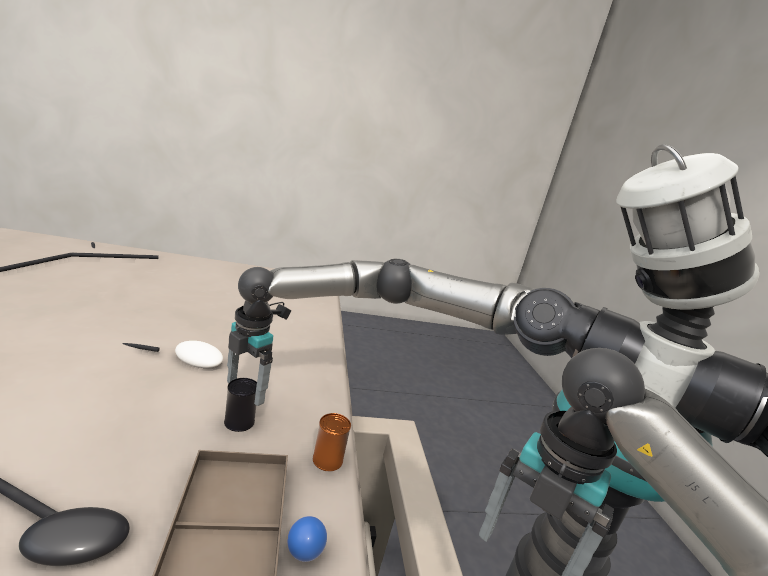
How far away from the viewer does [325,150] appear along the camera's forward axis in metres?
2.874

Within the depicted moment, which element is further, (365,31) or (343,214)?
(343,214)

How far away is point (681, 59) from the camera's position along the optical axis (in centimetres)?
219.3

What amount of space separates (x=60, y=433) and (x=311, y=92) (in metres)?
2.506

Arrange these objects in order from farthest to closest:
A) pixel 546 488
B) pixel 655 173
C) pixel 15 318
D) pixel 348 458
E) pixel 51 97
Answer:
1. pixel 51 97
2. pixel 15 318
3. pixel 348 458
4. pixel 655 173
5. pixel 546 488

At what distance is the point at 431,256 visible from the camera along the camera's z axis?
327.3 cm

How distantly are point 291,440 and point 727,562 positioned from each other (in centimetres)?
71.0

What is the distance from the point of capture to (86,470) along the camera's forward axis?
27.53 inches

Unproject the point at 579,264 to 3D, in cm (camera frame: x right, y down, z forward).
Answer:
(128.9, -15.5, 275.4)

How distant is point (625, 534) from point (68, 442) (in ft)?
6.769

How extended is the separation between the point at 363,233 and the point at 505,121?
1.290 m

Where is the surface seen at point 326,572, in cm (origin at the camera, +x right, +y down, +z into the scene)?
(-8.6, 42.6, 62.5)

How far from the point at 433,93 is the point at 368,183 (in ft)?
2.438

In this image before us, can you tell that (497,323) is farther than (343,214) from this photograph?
No

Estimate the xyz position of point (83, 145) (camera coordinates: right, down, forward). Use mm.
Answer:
(-1912, -907, 2658)

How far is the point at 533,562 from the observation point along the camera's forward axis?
0.781 metres

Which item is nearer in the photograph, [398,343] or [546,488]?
[546,488]

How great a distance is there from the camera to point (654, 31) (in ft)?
7.894

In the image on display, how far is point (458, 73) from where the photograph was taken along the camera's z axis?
2813mm

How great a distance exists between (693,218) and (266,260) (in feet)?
9.422

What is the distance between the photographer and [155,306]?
1262 millimetres

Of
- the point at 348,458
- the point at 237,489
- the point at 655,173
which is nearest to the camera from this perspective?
the point at 655,173

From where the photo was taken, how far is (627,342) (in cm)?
61.9
